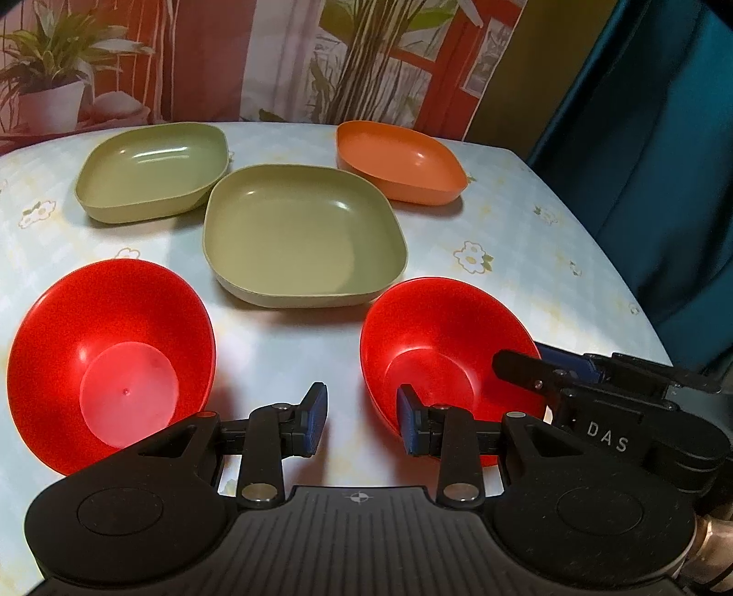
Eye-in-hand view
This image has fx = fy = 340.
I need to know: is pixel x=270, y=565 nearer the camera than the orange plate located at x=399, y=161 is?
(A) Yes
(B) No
(A) Yes
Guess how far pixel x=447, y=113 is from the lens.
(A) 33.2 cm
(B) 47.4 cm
(B) 47.4 cm
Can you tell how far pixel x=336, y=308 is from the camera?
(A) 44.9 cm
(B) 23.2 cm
(B) 23.2 cm
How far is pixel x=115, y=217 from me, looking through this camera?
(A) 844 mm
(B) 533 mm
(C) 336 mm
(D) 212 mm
(D) 212 mm
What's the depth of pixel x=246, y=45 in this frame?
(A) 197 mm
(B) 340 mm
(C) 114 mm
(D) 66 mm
(B) 340 mm
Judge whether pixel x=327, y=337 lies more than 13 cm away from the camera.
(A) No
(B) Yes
(B) Yes
